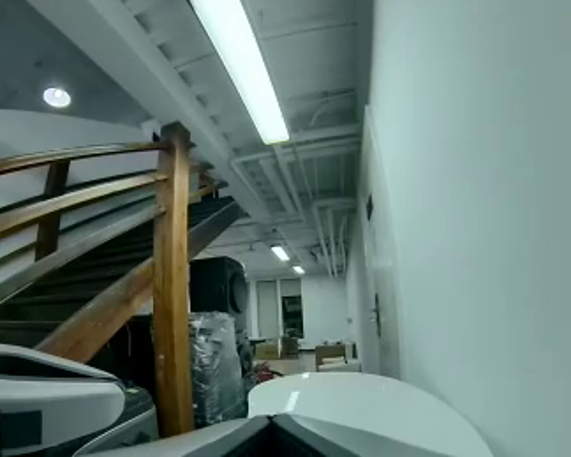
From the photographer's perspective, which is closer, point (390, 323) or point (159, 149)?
point (390, 323)

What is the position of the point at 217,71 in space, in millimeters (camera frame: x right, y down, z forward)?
(-396, -967, 1565)

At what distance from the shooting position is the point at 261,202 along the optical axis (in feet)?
9.374

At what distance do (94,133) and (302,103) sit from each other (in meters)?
2.210

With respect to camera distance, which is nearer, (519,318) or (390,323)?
(519,318)

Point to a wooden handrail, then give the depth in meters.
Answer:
(175, 283), 1.333 meters

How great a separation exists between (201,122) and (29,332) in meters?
1.586

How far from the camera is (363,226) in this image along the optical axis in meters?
2.181

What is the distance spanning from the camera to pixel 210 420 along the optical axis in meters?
1.453

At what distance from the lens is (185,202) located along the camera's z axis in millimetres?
1575

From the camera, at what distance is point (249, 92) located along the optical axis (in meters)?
1.378

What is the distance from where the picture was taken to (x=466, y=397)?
0.463 metres

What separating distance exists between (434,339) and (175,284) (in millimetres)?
1216

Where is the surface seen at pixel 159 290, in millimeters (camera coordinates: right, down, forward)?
(-675, 309, 1317)

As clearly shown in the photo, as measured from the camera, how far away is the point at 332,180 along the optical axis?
8.776 ft

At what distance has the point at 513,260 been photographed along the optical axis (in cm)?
35.6

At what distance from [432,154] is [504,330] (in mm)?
475
